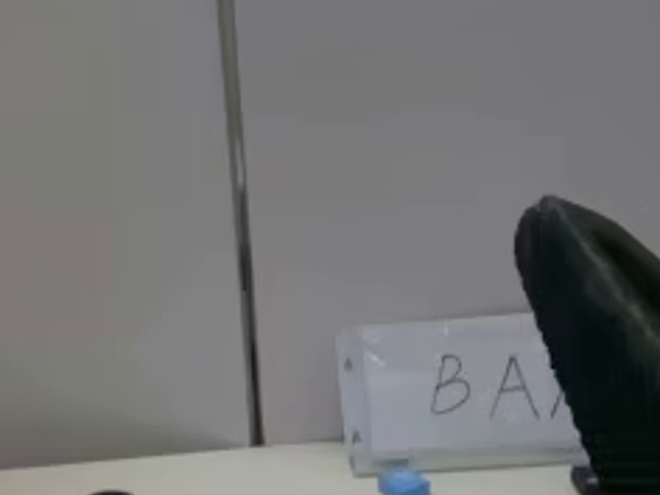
The z-distance from the camera to pixel column 404, row 102 is 800 mm.
Pixel column 247, row 202 lies at roughly 799 mm from the camera.
The camera is separated from pixel column 171, row 353 by 836 mm.
Looking through the camera, pixel column 213, row 250 is about 808 mm away.
The distance from the camera to pixel column 454, row 331 is 862 mm.
In this image, the depth of pixel column 68, row 345 is roughly 820 mm.
